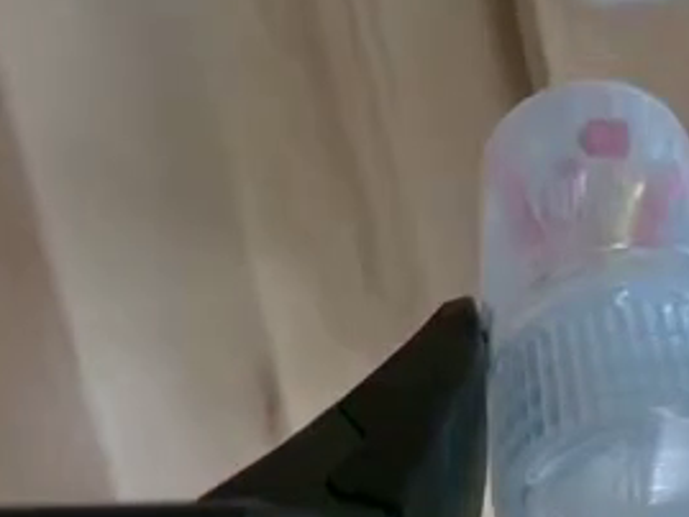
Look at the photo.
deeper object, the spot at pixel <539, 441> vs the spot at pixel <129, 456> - the spot at pixel <129, 456>
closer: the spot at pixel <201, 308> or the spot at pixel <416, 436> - the spot at pixel <416, 436>
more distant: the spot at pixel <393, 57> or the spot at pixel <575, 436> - the spot at pixel <393, 57>
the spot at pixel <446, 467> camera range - 76 mm
